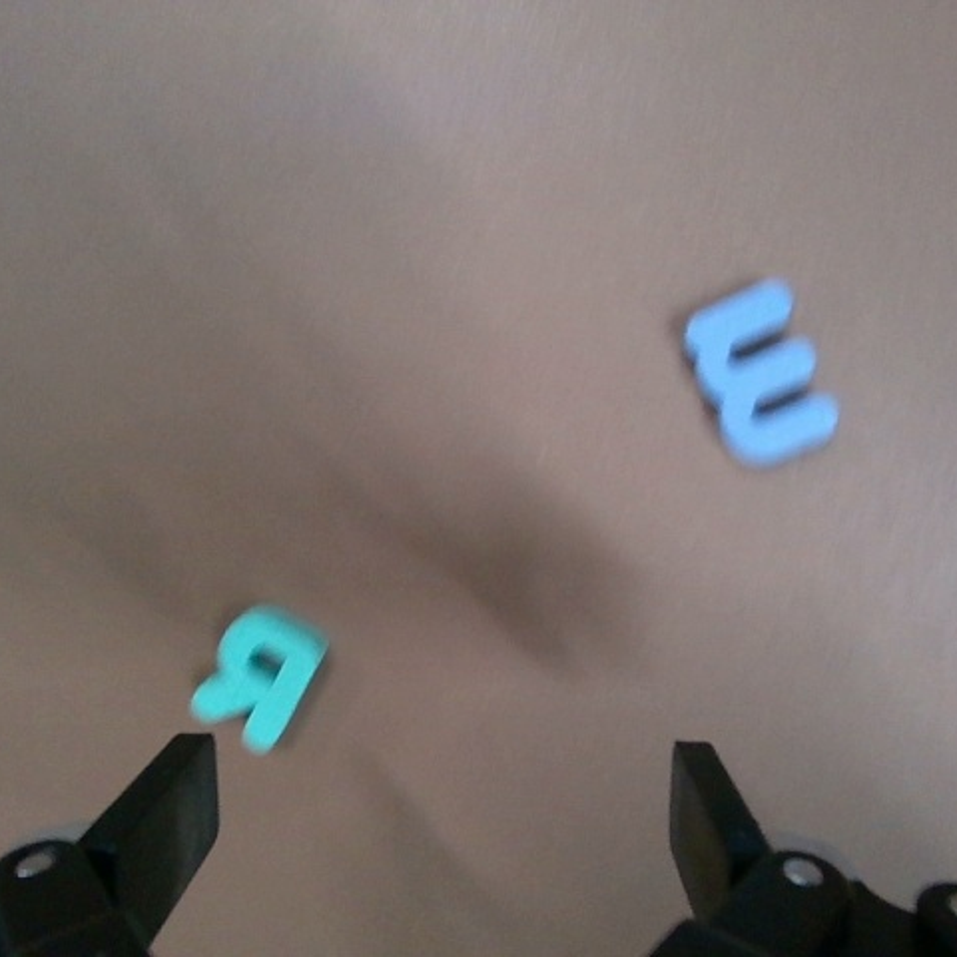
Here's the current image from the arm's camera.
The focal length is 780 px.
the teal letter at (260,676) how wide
2.5 centimetres
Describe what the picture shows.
Two colored letter-shaped pieces, one blue and one teal, lie apart on a plain brownish surface, with two black gripper fingers at the bottom edge.
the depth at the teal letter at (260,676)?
20.0 centimetres
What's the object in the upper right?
It's a blue letter-shaped piece that looks like an E or a turned M.
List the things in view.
blue letter, teal letter, black gripper fingers, brownish surface
